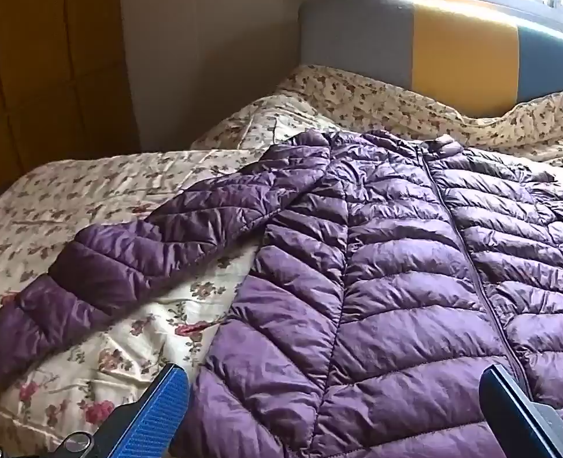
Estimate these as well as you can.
pixel [488, 176] behind the jacket at [393, 288] (depth)	20.7 cm
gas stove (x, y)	Not found
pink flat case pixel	Not found
est. distance pixel [367, 160] to pixel [402, 321]	32.9 cm
